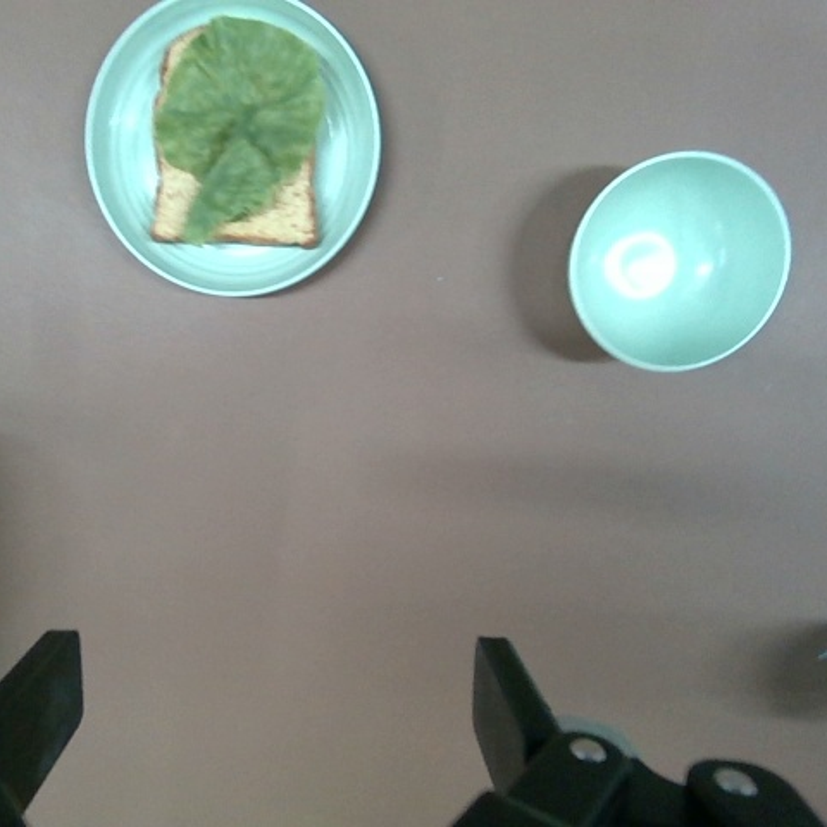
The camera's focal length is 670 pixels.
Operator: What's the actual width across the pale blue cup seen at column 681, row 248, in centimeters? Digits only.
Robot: 13.9
